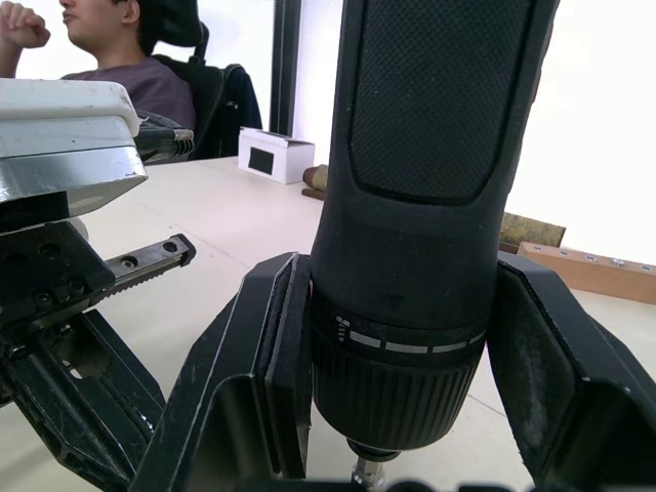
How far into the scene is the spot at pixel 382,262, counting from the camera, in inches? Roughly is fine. 3
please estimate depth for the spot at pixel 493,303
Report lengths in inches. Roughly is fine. 3
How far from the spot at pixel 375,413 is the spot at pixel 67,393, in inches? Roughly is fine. 3
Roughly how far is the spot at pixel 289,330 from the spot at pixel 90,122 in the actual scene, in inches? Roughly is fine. 3
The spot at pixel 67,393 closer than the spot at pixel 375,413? no
